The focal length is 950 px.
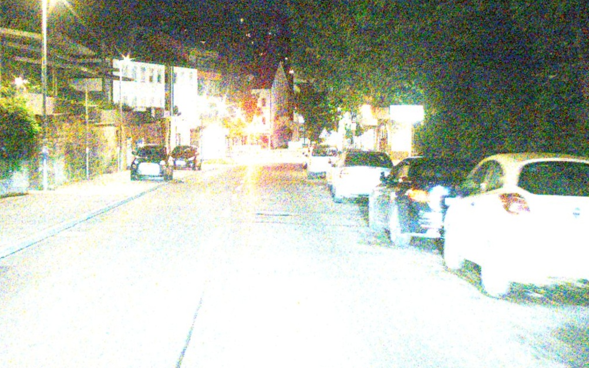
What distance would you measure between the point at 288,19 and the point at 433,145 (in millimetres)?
10323

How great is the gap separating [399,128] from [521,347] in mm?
40722

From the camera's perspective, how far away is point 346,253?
14.2 meters

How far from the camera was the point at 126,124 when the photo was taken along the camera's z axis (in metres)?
61.5

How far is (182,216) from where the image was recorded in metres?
21.7

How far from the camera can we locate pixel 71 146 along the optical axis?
3678 centimetres

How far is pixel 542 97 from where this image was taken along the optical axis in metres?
21.1

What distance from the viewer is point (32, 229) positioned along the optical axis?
17.4 meters

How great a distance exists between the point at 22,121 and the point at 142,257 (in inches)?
587

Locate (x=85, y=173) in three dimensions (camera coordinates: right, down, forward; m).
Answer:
(-9.04, -0.45, 40.84)

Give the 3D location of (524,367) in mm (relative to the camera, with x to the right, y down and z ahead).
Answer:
(1666, 1261, 6940)

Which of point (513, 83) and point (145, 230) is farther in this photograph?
point (513, 83)

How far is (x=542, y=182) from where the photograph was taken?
9999mm

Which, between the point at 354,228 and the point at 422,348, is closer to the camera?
the point at 422,348

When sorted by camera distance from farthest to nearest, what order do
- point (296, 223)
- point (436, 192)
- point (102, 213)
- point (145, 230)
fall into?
point (102, 213) → point (296, 223) → point (145, 230) → point (436, 192)

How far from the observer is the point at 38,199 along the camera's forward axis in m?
25.8

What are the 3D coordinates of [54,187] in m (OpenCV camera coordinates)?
(-7.71, 0.11, 30.36)

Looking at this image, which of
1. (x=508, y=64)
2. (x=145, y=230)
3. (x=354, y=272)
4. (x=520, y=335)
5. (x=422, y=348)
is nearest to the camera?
(x=422, y=348)

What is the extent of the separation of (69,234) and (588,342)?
38.5ft

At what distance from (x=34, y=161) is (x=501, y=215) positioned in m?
20.7

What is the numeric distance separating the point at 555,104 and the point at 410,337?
13957 mm

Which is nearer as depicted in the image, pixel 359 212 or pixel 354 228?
pixel 354 228

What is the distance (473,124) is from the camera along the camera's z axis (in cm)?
2986
